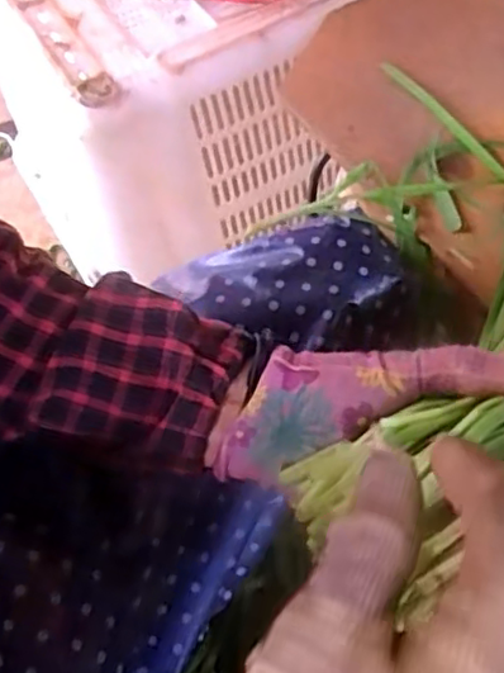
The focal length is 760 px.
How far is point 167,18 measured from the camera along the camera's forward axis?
71.0cm

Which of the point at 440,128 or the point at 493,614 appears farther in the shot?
the point at 440,128

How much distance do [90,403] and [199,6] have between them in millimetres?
491

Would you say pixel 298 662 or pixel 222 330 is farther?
pixel 222 330

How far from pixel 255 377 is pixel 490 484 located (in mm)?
160

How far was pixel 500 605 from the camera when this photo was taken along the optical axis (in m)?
0.185

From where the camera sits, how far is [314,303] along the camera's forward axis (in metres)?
0.425

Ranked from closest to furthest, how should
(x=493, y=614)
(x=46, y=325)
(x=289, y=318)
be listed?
(x=493, y=614)
(x=46, y=325)
(x=289, y=318)

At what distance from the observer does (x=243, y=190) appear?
0.757 metres

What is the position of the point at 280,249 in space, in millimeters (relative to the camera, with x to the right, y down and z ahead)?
(17, -52, 446)

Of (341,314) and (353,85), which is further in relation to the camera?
(353,85)

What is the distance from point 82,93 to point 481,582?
56.8 cm

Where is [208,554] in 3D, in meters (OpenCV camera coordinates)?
(-0.022, 0.114, 0.418)

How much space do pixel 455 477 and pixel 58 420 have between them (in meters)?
0.206

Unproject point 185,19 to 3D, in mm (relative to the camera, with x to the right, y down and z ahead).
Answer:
(-63, -299, 703)

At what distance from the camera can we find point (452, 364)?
327 mm

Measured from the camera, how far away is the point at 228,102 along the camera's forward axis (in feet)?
2.215

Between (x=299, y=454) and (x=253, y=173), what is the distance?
459 millimetres

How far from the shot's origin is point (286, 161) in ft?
2.481

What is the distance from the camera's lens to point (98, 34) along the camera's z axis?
691 millimetres

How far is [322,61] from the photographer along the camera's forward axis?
2.049ft

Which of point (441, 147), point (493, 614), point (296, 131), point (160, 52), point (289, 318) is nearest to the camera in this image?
point (493, 614)

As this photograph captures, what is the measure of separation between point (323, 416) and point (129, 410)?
0.287ft
